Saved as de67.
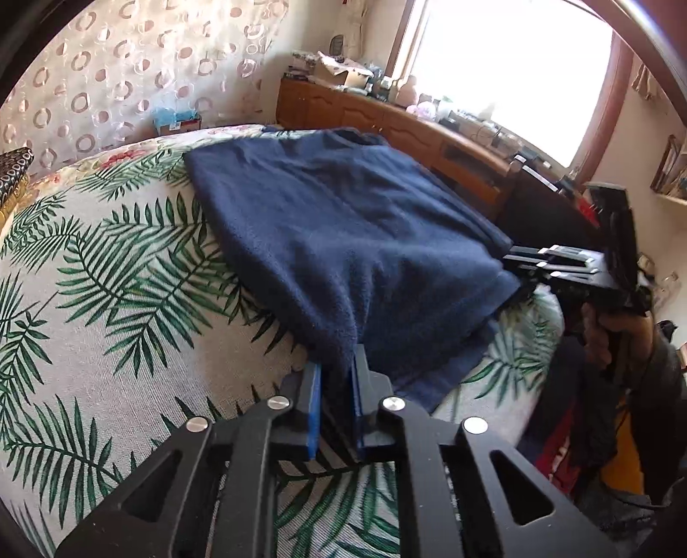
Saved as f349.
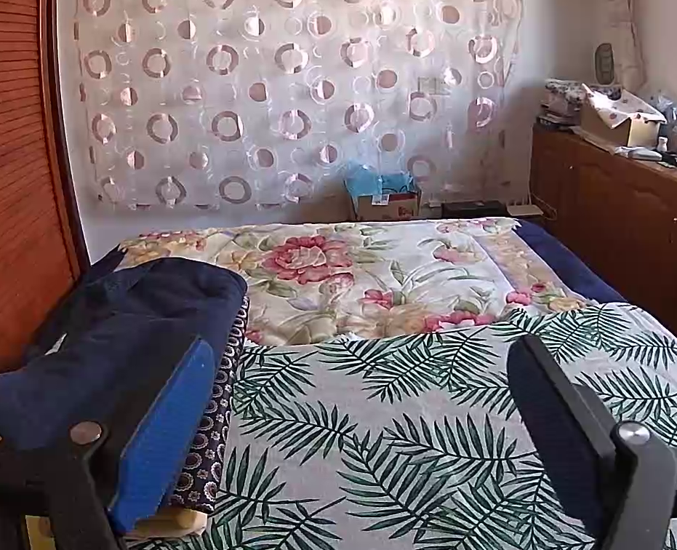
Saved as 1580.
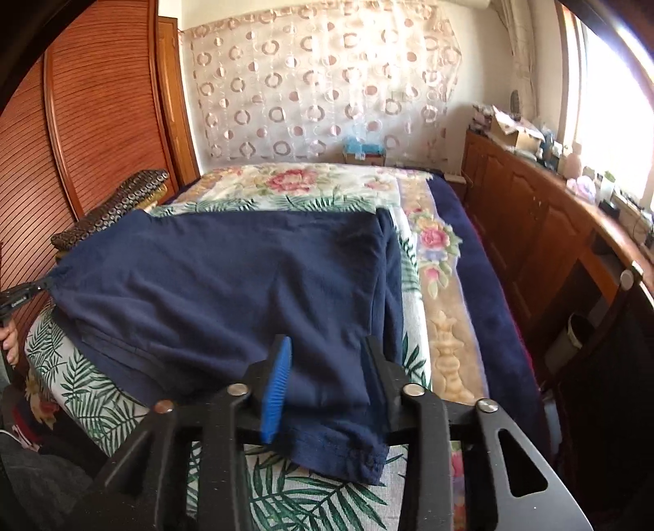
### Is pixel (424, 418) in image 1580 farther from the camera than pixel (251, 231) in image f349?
Nope

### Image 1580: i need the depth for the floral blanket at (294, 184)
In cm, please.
125.8cm

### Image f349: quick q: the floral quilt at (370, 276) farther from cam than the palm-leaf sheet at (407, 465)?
Yep

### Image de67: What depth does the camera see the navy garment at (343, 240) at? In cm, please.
17.4cm

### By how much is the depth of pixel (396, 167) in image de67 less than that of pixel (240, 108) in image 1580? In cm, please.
148.7cm

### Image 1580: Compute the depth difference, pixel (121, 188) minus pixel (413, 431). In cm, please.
41.6cm

